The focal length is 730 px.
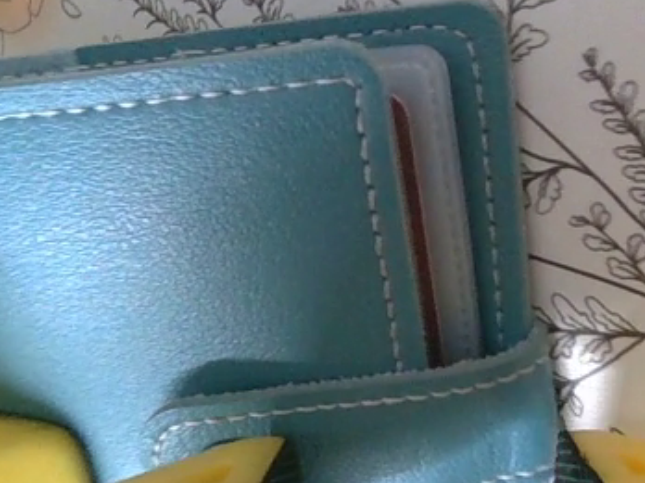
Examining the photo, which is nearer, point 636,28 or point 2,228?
point 636,28

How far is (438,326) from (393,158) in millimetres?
23

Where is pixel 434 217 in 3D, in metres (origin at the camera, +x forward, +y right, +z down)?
(0.083, 0.013, -0.003)

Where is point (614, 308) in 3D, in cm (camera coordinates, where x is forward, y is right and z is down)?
(8.7, 3.6, 0.8)

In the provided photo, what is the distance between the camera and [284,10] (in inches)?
3.87

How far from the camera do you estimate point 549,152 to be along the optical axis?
0.084 m

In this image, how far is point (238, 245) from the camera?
0.086 m

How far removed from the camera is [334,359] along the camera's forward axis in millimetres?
89

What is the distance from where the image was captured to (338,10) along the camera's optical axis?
93 millimetres

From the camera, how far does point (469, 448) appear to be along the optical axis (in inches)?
3.49

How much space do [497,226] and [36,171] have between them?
0.180 ft

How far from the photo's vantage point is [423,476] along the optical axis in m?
0.090

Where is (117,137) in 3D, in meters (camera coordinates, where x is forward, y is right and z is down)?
(0.084, -0.023, -0.012)

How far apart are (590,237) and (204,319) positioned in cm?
4.8

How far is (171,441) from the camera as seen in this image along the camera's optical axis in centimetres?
9.8

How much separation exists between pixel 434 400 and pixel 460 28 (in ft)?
0.144

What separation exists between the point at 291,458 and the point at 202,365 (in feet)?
0.052

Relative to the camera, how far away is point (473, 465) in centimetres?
8.9

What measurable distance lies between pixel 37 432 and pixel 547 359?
69 millimetres
